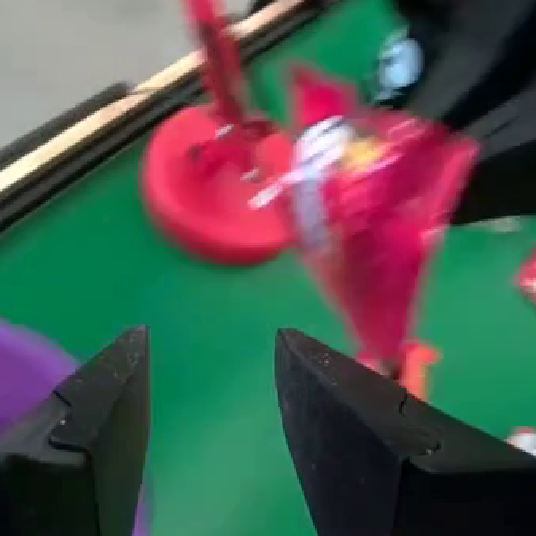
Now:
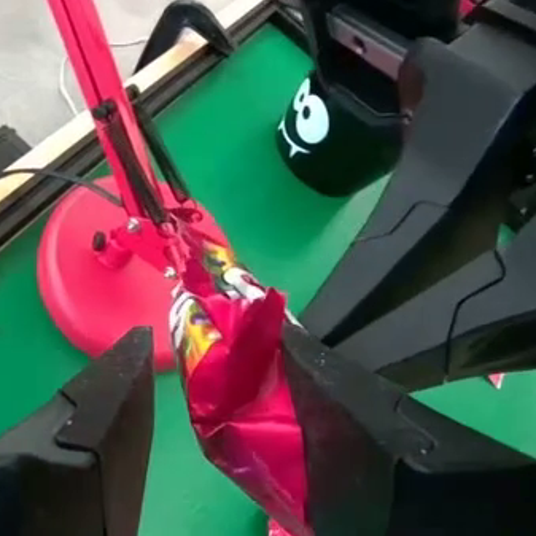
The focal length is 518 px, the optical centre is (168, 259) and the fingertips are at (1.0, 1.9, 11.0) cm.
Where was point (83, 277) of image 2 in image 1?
[179, 178]
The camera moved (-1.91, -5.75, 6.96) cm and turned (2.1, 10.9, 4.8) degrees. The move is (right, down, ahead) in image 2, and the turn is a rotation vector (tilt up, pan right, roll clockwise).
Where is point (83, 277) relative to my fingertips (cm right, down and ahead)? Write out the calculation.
Match in image 1: (179, 178)
Lens distortion: small
Without the rotation = (179, 178) rotated by (-2.1, -10.9, -4.8) degrees = (74, 200)
Disparity in y = 200 − 277 = -77 px
Pixels from centre = 200 − 259 = -59 px
Depth = (focal length × move down − pixels from centre × move ahead) / disparity = (518 × (-5.75) − (-59) × 6.96) / (-77) = (-2978.5 − (-410.64)) / (-77) = -2567.86 / (-77) = 33.3 cm
Right of the camera = (x − centre x) × depth / focal length = (83 − 168) × 33.3 / 518 = -5.5 cm
Down from the camera = (y − centre y) × depth / focal length = (277 − 259) × 33.3 / 518 = 1.2 cm
Offset = (right, down, depth) − fingertips = (-5.5, 1.2, 33.3) − (1.0, 1.9, 11.0) = (-6.5, -0.7, 22.3) cm
Would closing now pinch that exact spot? no
